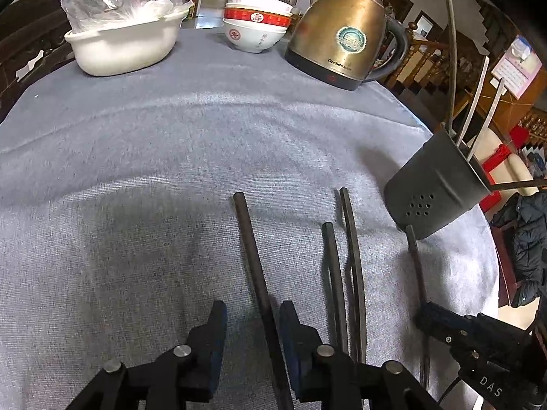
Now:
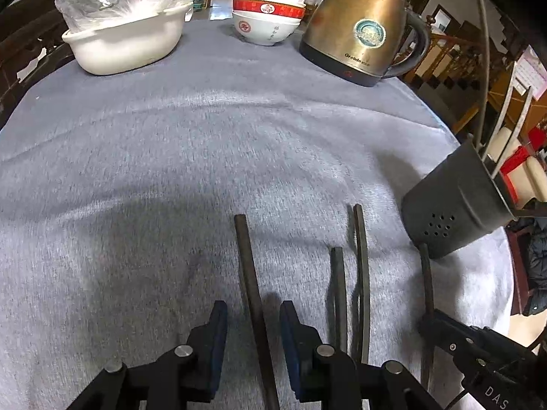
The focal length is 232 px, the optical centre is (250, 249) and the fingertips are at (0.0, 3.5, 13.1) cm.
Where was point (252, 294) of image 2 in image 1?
[254, 260]
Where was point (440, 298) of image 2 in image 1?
[428, 275]
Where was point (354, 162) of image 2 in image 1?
[338, 154]
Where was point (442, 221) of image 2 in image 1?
[422, 200]
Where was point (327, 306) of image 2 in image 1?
[322, 278]
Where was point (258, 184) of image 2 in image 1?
[253, 170]
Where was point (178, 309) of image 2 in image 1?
[183, 280]
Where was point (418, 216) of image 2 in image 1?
[399, 199]
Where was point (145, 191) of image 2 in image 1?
[148, 175]
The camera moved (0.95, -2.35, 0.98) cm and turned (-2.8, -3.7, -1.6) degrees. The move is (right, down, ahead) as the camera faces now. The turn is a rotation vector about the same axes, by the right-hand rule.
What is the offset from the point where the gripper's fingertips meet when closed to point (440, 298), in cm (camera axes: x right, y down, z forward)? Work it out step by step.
Same point in image 1: (428, 275)
Lens distortion: too large to triangulate
Depth ≈ 16.0 cm
Right of the camera ≈ 17.8 cm
Down from the camera ≈ 4.6 cm
Offset = (right, down, depth) − fingertips = (17.8, 4.6, 16.0) − (0.0, 3.5, 13.1) = (17.8, 1.1, 2.9) cm
Between the fingers? no
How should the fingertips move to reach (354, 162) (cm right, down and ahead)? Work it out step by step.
Same point in image 1: (338, 154)
Lens distortion: large, but it has little effect on this depth
Without the rotation = (338, 154) rotated by (2.8, 3.7, 1.6) degrees = (361, 140)
Shift in y = 140 − 162 = -22 px
Pixels from centre = 140 − 249 = -109 px
Depth = (focal length × move down − pixels from centre × move ahead) ÷ shift = (232 × (-2.35) − (-109) × 0.98) ÷ (-22) = (-545.2 − (-106.82)) ÷ (-22) = -438.38 ÷ (-22) = 19.9 cm
Right of the camera ≈ 10.1 cm
Down from the camera ≈ -8.4 cm
Offset = (right, down, depth) − fingertips = (10.1, -8.4, 19.9) − (0.0, 3.5, 13.1) = (10.1, -11.9, 6.8) cm
Between the fingers? no
